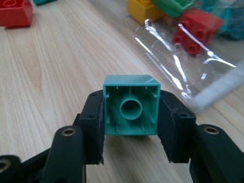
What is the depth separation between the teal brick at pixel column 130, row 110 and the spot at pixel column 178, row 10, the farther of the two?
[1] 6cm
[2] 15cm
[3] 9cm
1

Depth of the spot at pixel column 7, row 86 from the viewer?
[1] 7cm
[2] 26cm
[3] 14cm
3

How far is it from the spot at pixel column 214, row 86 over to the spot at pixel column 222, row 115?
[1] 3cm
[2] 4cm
1

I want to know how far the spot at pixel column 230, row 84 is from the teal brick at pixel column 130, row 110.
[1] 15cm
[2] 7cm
2

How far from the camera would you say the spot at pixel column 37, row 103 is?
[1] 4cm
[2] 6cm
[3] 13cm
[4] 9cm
3

